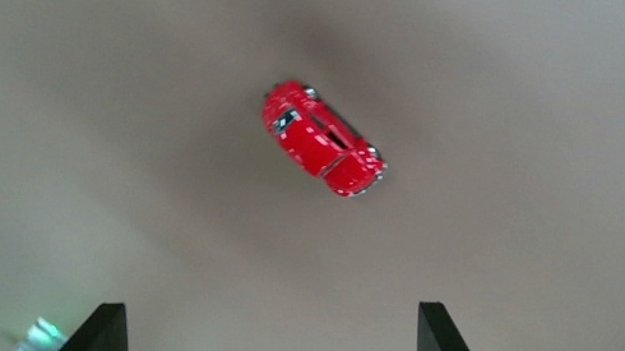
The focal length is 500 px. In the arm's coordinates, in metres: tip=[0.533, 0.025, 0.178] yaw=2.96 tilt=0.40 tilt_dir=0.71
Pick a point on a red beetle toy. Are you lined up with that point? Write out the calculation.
Red beetle toy: pixel (322, 142)
Where the gripper would land: (359, 114)
Error right in the picture: about -0.017 m
Error up in the picture: about -0.005 m
Picture right, in the arm's axes = (cos(yaw), sin(yaw)) = (cos(2.96), sin(2.96)) = (-0.984, 0.181)
Picture up, in the arm's axes = (-sin(yaw), cos(yaw)) = (-0.181, -0.984)
Move = error right * picture right + error up * picture up = -0.017 * (-0.984, 0.181) + (-0.005) * (-0.181, -0.984) = (0.018, 0.002) m
Goal = tip + move = (0.533, 0.025) + (0.018, 0.002) = (0.551, 0.027) m
Distance to move = sqrt(0.018^2 + 0.002^2) = 0.018 m
Lined up (within 0.02 m)? 0.018 < 0.02, so yes
